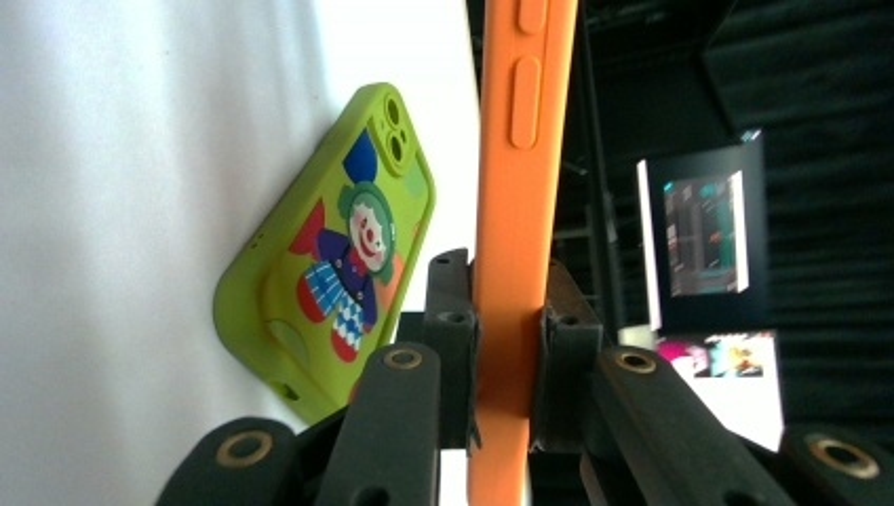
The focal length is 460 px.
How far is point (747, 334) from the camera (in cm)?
144.5
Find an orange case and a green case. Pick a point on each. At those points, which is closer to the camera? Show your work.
Orange case: pixel (530, 26), depth ~ 6.5 cm
Green case: pixel (308, 298), depth ~ 15.0 cm
Comparison: 6.5 < 15.0
Closer to the camera: orange case
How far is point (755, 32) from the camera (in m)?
1.574
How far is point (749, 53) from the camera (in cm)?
158.9
